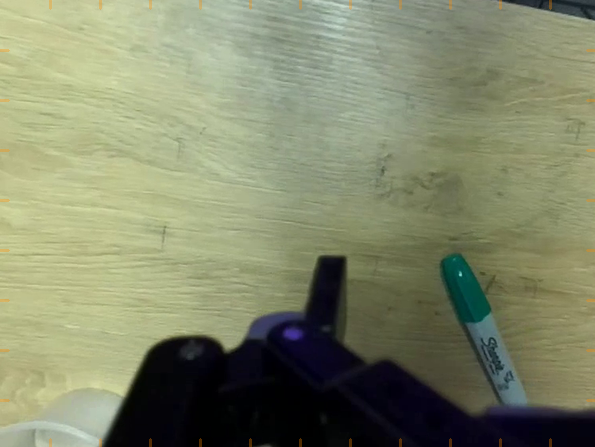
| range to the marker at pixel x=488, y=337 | 41.3 centimeters |
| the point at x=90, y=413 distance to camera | 42.7 centimeters |
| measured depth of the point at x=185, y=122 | 41.9 centimeters |
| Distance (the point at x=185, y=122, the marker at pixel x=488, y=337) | 26.5 centimeters |
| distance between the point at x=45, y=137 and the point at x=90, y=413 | 19.2 centimeters |
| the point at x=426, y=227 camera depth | 42.0 centimeters |
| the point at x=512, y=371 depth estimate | 41.9 centimeters |
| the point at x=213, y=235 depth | 43.3 centimeters |
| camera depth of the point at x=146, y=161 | 42.7 centimeters |
